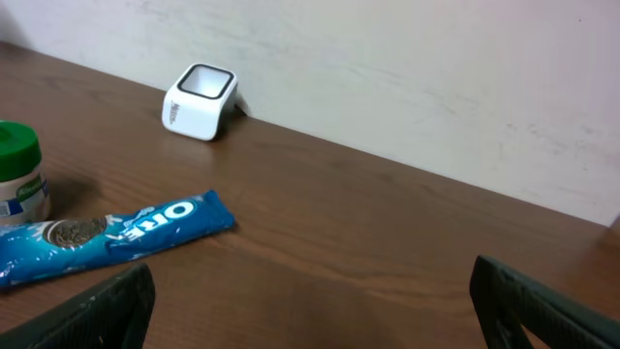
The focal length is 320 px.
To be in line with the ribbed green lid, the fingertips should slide 226 mm left.
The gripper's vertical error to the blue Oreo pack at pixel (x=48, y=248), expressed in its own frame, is 83 mm down.
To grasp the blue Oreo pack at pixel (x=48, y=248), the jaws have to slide left.
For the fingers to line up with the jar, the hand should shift 234 mm left.
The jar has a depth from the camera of 257 mm.
